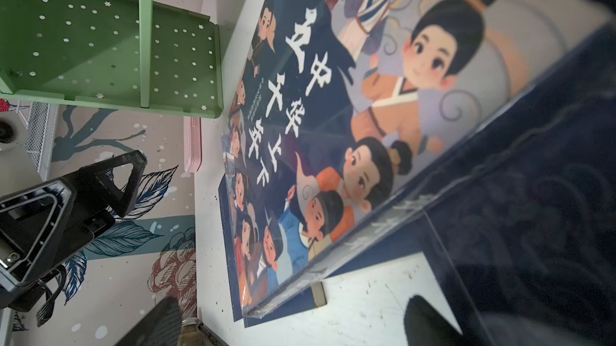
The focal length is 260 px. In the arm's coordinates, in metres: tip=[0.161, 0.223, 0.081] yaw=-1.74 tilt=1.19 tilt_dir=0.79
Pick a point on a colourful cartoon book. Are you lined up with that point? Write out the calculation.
Colourful cartoon book: at (412, 25)
Where the gripper would land if lowered vertically: (422, 277)
Offset right in the picture ≈ 0.036 m, ignoring height (the point only appears left of the landing spot because of the viewpoint)
Offset up in the picture ≈ 0.088 m
Picture right, in the arm's axes = (cos(yaw), sin(yaw)) = (cos(-1.74), sin(-1.74)) = (-0.168, -0.986)
Picture up, in the arm's axes = (-sin(yaw), cos(yaw)) = (0.986, -0.168)
Move = offset right · picture right + offset up · picture up = 0.036 · (-0.168, -0.986) + 0.088 · (0.986, -0.168) = (0.081, -0.050) m
New position = tip + move = (0.161, 0.223) + (0.081, -0.050) = (0.242, 0.173) m
Length of the move = √(0.081² + (-0.050)²) = 0.095 m
Lined up (within 0.02 m)? 0.095 ≥ 0.02, so no
